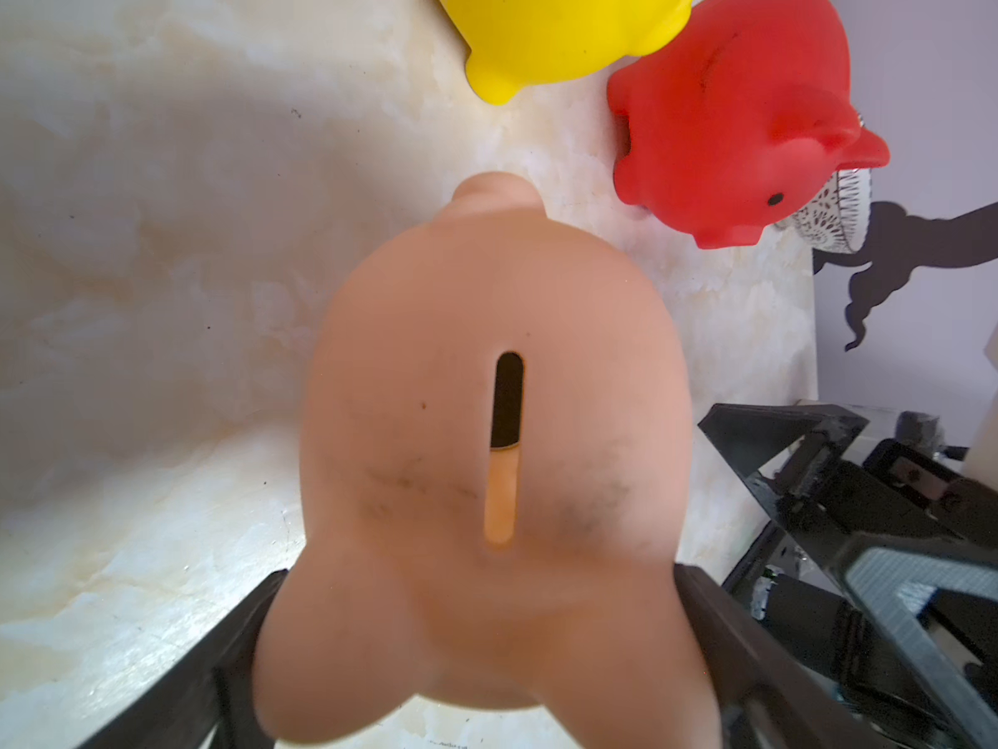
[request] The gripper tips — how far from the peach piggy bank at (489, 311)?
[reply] 6.3 cm
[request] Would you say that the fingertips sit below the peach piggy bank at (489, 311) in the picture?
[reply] yes
